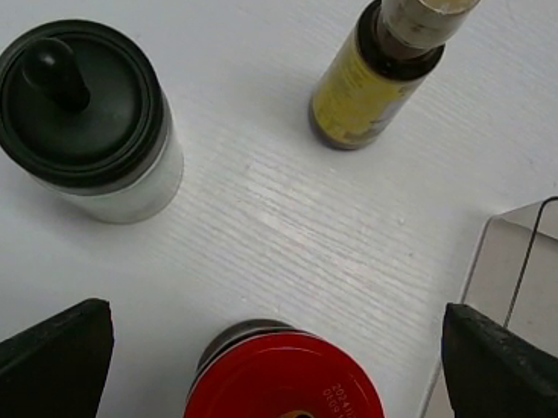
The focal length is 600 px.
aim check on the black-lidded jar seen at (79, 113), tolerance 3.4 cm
No
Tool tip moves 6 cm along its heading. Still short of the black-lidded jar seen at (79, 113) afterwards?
Yes
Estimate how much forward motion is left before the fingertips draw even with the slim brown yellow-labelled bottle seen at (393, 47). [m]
0.116 m
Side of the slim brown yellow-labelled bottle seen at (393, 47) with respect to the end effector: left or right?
Right
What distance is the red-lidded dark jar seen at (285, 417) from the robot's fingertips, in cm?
5.3 cm
